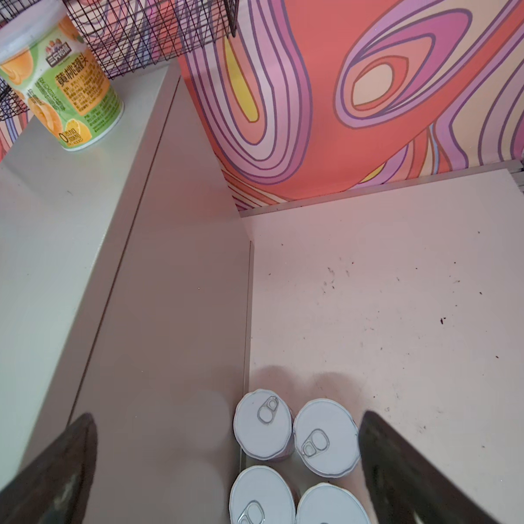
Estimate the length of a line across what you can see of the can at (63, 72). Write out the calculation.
Actual size ≈ 6.9 cm
Opposite edges: (25, 102), (91, 52)
Size in the image = √((91 − 25)² + (102 − 52)²) = 83 px
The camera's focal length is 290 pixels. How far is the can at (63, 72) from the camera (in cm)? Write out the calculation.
Depth = focal length × actual size / size in the image = 290 × 6.9 / 83 = 24.1 cm
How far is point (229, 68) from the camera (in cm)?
47.2
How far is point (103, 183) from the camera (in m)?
0.23
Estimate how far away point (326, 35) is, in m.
0.42
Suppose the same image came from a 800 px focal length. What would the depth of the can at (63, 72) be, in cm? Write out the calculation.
Depth = focal length × actual size / size in the image = 800 × 6.9 / 83 = 66.5 cm
